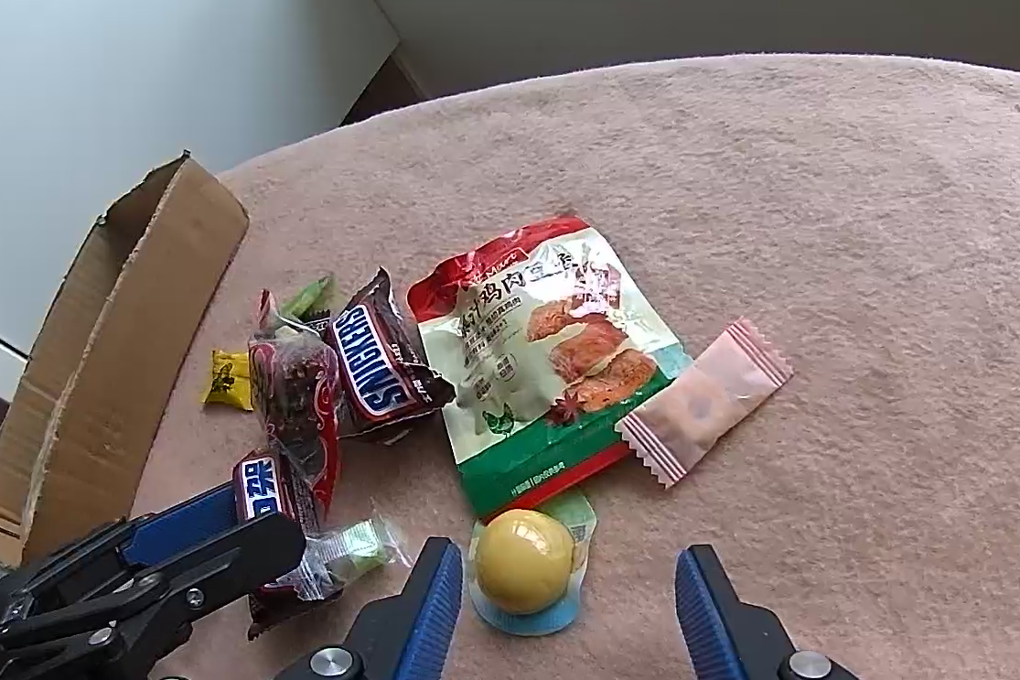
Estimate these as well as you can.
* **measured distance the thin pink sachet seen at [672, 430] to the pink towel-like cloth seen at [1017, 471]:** 0.097 m
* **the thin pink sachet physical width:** 0.020 m
